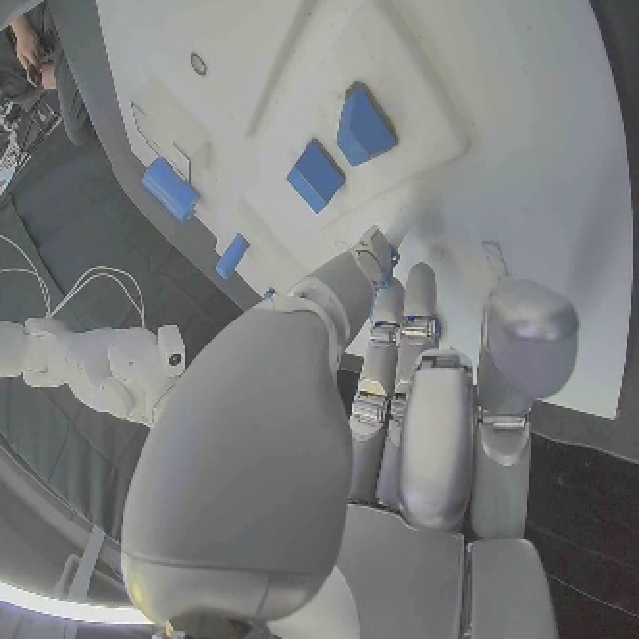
Point 191,127 and point 318,126: which one is nearer to the camera?
Answer:
point 318,126
Would you say point 176,204 sits under 50 cm away from the camera?
Answer:
Yes.
closest to cam between point 99,301 and point 285,203?
Answer:
point 285,203
